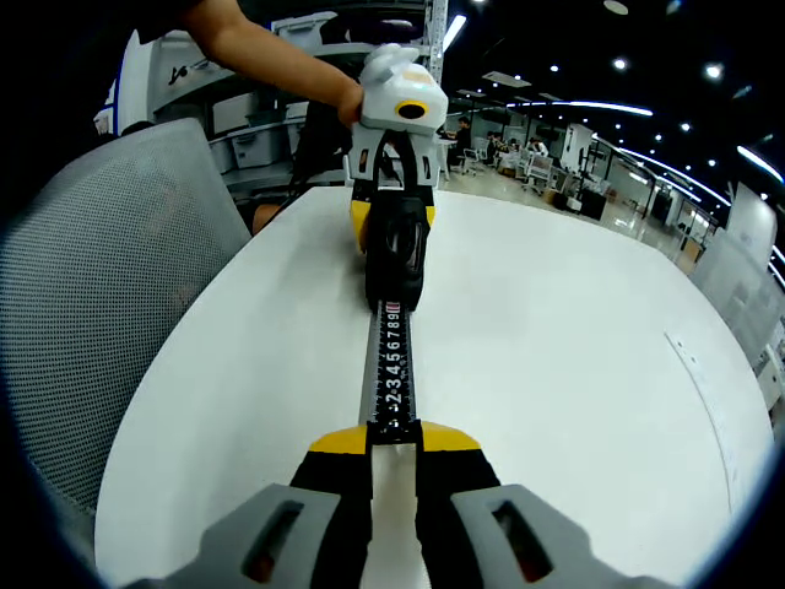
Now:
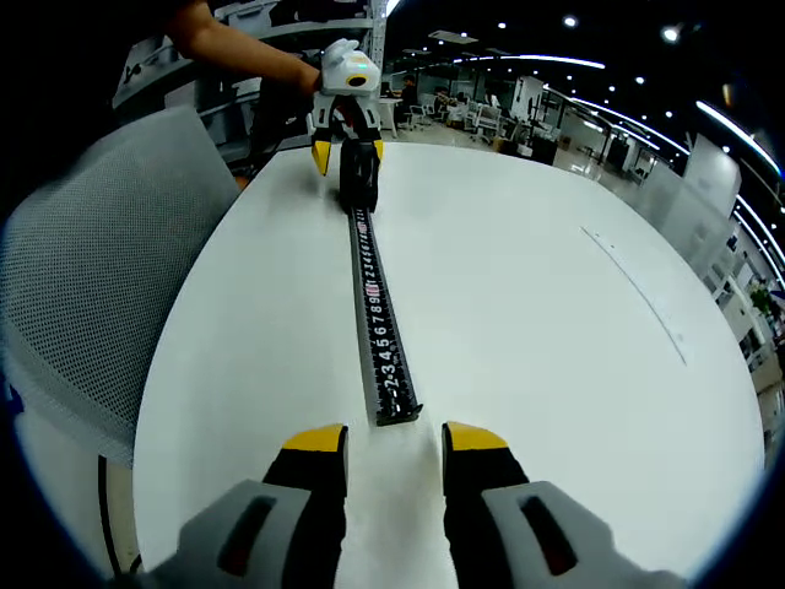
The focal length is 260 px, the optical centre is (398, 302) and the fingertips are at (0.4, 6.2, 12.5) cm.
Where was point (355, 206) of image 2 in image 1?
[385, 300]
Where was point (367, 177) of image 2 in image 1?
[407, 255]
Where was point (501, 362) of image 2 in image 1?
out of view
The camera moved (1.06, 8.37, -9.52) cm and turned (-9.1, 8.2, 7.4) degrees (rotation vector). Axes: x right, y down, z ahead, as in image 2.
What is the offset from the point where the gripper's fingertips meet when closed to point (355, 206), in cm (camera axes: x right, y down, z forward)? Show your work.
In image 1: (385, 300)
Lens distortion: too large to triangulate
Depth ≈ 29.4 cm
Right of the camera ≈ -5.3 cm
Down from the camera ≈ -11.5 cm
From the fingertips = (right, down, depth) - fingertips = (-5.3, -11.5, 29.4) - (0.4, 6.2, 12.5) = (-5.7, -17.7, 16.9) cm
Would the fingertips close on that exact spot? no
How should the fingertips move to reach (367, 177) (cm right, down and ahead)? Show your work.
In image 1: (407, 255)
Lens distortion: too large to triangulate
Depth ≈ 27.8 cm
Right of the camera ≈ -3.7 cm
Down from the camera ≈ -14.7 cm
From the fingertips = (right, down, depth) - fingertips = (-3.7, -14.7, 27.8) - (0.4, 6.2, 12.5) = (-4.1, -20.9, 15.3) cm
Would the fingertips close on that exact spot? no
